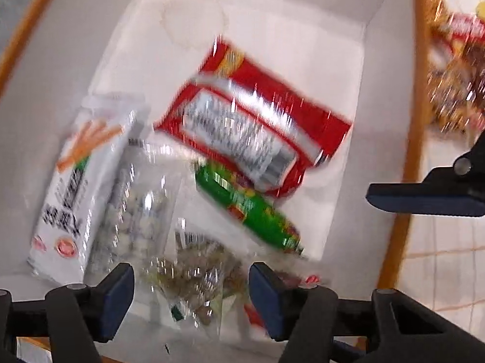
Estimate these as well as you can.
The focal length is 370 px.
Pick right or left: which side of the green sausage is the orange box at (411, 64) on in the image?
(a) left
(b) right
(b)
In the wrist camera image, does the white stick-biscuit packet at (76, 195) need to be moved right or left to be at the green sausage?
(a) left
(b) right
(b)
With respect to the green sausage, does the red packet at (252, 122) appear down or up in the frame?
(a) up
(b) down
(a)
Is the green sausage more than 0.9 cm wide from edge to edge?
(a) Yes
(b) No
(a)
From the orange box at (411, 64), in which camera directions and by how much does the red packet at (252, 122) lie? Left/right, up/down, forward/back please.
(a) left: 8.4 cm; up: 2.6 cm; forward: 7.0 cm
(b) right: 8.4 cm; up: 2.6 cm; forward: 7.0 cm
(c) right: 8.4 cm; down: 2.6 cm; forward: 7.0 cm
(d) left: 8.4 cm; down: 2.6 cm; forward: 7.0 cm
(d)
